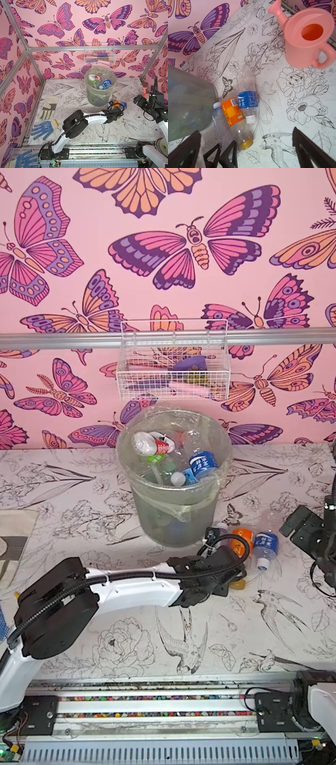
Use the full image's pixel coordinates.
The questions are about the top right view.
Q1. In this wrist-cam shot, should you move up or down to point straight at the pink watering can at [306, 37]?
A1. up

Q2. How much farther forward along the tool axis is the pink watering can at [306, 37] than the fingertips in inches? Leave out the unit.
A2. 7.0

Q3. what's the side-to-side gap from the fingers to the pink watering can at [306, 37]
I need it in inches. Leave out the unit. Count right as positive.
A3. 5.4

